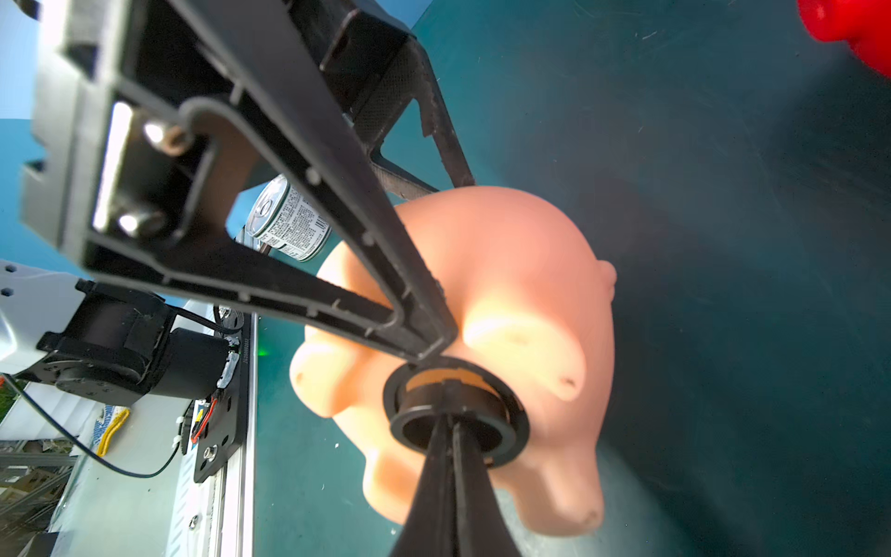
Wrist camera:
Is the fingertip distance to the can at (286, 223) shorter than 70 centimetres? (Y/N) Y
